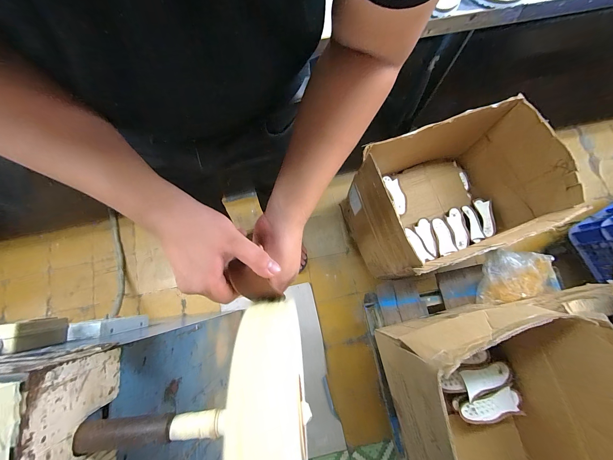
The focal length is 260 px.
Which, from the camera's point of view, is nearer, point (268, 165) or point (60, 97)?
point (60, 97)

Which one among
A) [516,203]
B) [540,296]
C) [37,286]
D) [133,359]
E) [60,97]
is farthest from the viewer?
[37,286]

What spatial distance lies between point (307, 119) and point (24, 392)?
1.443 ft

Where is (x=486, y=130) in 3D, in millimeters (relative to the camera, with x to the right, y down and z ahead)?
(746, -412, 1079)

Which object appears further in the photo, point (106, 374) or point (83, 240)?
point (83, 240)

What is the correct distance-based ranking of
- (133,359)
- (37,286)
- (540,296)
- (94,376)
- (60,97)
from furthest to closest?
(37,286) → (540,296) → (133,359) → (94,376) → (60,97)

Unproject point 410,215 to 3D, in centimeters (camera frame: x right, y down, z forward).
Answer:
(49.2, -7.1, 122.3)

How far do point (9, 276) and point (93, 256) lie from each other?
1.402 ft

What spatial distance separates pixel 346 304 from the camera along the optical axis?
1229mm

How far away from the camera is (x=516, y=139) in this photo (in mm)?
1017

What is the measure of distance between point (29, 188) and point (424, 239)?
1.97 meters

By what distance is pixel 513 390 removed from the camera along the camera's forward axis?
2.596 ft

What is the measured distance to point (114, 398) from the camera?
1.252 feet

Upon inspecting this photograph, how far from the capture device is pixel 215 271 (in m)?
0.30

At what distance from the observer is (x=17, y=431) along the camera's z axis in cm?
25.4

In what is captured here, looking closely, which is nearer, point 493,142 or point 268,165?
point 268,165

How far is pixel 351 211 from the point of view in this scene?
3.788ft

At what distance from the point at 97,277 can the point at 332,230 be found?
1.21 metres

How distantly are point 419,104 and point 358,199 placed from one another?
0.57 metres

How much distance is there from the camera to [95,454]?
1.107 feet

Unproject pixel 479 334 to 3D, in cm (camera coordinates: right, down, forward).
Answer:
(38.4, 23.1, 57.6)

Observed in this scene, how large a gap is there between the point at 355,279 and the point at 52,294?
4.920 feet

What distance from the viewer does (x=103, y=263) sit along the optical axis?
4.316 feet
